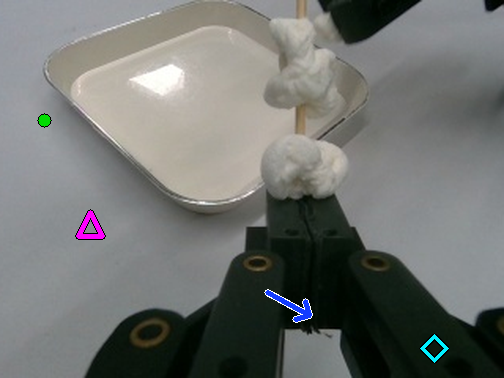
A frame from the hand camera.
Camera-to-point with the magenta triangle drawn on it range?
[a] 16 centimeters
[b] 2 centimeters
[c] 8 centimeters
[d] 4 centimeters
a
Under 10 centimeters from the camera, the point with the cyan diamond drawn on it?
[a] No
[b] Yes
b
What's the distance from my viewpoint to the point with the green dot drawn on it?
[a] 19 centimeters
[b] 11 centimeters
a
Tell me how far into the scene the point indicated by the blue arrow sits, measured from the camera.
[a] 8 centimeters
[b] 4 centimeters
a
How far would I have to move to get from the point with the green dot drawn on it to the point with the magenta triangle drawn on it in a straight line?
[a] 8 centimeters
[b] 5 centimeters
a
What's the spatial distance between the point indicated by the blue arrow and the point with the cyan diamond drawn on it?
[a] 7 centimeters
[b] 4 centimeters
b
